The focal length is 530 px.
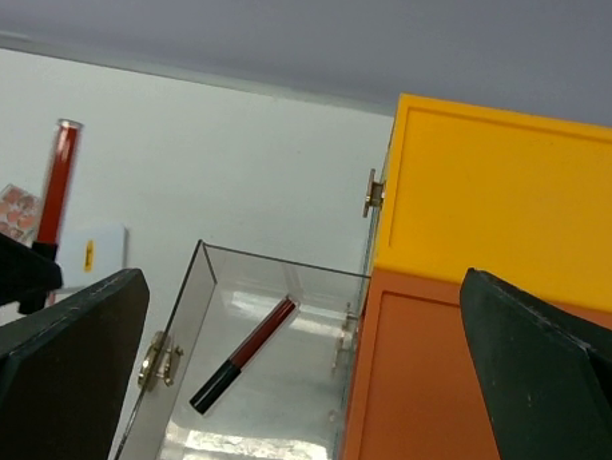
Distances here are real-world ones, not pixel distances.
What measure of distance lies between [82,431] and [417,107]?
0.36 metres

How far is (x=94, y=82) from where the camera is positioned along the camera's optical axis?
0.74m

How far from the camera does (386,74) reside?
713 mm

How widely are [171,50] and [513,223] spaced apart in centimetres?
58.1

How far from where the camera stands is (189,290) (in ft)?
1.17

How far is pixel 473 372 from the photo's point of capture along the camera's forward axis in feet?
1.03

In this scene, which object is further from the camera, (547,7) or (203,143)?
(203,143)

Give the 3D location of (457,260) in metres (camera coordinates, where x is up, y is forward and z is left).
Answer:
(-0.020, 0.350, -0.100)

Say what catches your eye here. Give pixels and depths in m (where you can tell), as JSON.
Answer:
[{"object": "clear drawer", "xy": [151, 423]}, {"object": "white card", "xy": [94, 249], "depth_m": 0.594}, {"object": "pink-squared palette", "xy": [11, 209], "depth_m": 0.625}]

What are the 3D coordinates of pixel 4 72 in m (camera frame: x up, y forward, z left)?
(0.230, 0.751, 0.442)

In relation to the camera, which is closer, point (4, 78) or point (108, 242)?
point (108, 242)

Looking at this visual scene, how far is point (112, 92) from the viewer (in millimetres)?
735

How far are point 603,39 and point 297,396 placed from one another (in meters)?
0.53

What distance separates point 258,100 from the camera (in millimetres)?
737

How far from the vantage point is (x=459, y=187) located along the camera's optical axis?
1.248 feet

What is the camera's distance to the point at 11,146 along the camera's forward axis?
679 millimetres

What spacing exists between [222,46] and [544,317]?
706mm
